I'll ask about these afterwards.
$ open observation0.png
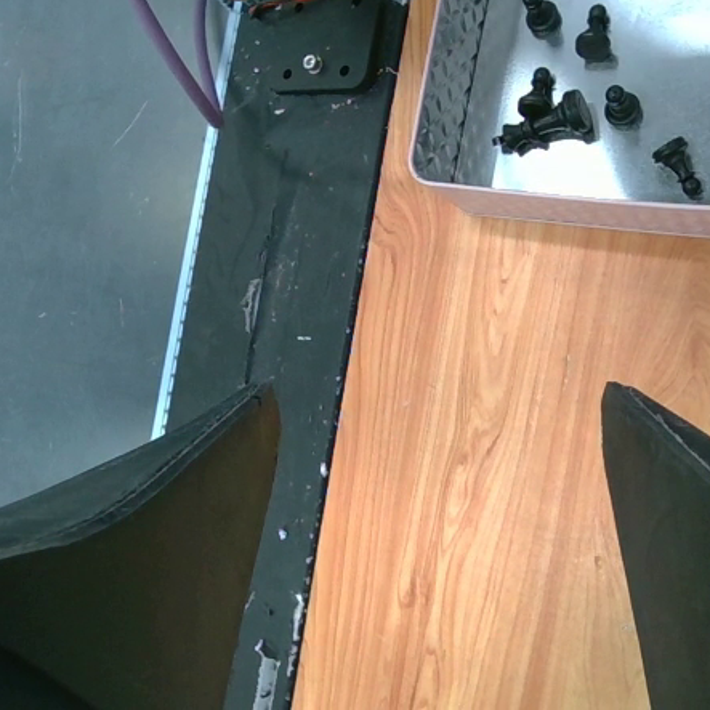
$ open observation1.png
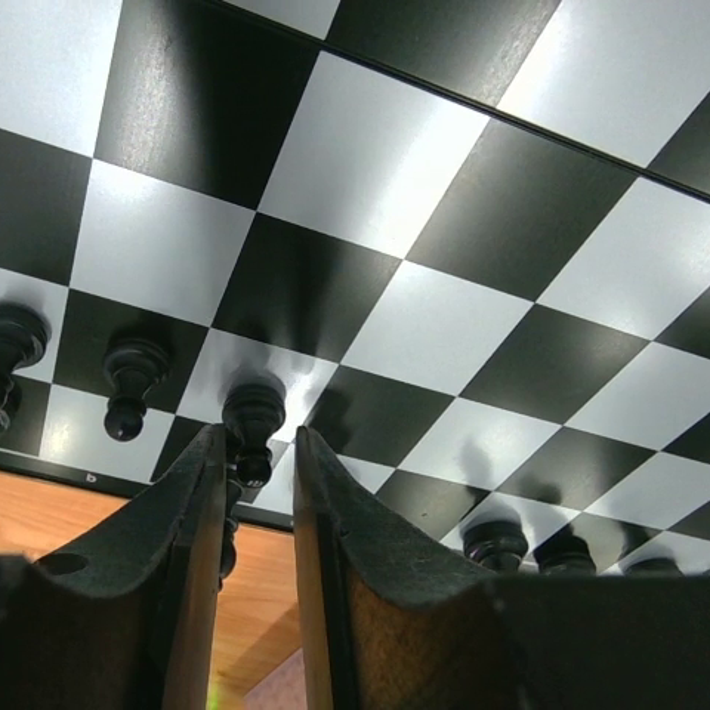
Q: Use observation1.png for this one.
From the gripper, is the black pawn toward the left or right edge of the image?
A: Left
